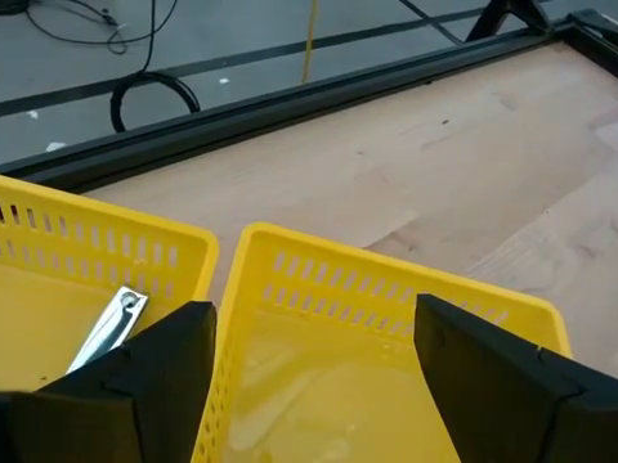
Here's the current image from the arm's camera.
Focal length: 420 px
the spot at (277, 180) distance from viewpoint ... 0.277 m.
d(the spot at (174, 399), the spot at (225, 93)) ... 1.733 m.
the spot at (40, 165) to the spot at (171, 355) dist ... 0.190 m.
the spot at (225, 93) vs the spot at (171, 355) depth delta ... 1.601 m.
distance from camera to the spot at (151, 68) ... 1.643 m.
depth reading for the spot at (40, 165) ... 0.208 m.
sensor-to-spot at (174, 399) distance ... 0.073 m.
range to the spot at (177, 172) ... 0.255 m.
